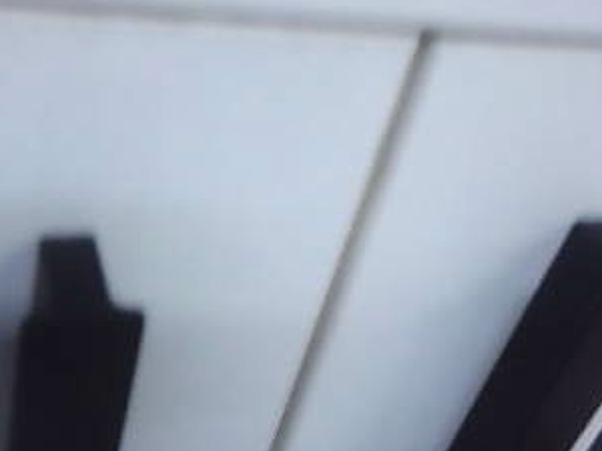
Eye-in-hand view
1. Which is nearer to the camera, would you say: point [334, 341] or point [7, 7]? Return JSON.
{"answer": "point [7, 7]"}
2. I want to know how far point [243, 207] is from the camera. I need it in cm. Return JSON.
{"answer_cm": 10.7}
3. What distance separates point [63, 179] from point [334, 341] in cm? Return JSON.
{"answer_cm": 5.0}
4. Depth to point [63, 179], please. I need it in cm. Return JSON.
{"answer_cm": 9.6}
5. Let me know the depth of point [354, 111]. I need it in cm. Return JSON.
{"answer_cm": 10.4}
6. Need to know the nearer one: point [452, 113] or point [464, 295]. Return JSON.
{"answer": "point [452, 113]"}
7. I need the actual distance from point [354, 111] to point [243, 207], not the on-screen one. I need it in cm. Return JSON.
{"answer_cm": 1.7}
